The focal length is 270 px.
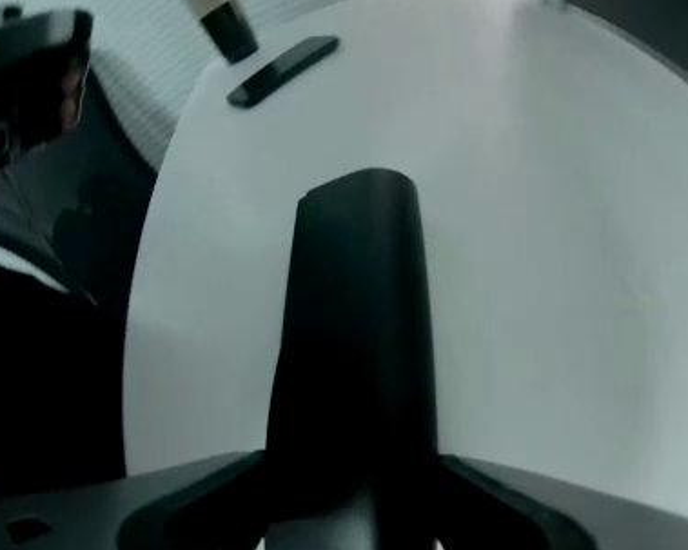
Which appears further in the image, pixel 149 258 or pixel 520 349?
pixel 149 258

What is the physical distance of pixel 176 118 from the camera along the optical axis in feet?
2.104

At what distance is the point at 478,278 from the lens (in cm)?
13.0

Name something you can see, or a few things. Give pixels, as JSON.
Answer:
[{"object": "case", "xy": [354, 363]}]

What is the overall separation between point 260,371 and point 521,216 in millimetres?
170

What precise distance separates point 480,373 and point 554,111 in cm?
21.4

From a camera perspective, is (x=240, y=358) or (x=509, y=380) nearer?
(x=509, y=380)

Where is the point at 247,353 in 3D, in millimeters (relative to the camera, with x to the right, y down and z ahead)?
(-56, 44, 150)

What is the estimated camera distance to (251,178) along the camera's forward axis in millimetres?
229

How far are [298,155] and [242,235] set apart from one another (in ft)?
0.271

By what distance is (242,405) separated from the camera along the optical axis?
136 mm

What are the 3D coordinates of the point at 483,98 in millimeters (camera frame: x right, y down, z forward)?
(112, -149, 197)

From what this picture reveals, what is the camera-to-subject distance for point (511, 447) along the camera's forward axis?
9.0cm

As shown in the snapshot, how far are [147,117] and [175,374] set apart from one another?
2.554ft

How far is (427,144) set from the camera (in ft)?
0.610

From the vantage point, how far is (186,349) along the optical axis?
16.7 cm

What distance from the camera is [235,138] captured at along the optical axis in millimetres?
278
